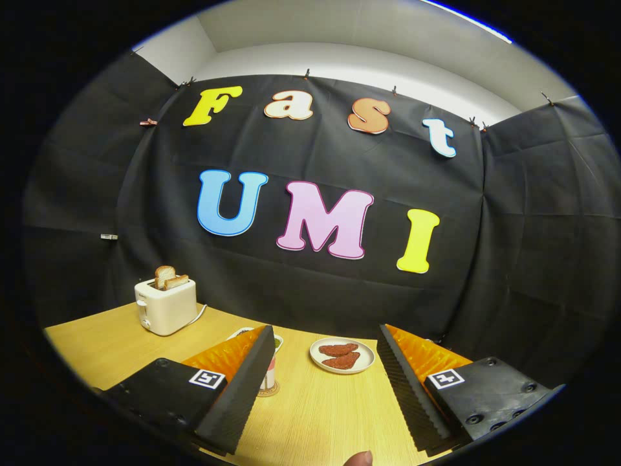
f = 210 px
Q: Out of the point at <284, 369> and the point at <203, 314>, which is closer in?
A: Pretty sure it's the point at <284, 369>.
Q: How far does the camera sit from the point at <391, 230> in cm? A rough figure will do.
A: 80 centimetres or so.
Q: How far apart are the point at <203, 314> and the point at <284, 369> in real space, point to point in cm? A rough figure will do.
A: Best guess: 45 centimetres.
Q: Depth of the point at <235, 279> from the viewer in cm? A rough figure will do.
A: The point at <235, 279> sits about 84 centimetres away.
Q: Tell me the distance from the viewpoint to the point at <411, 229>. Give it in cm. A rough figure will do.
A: Roughly 79 centimetres.
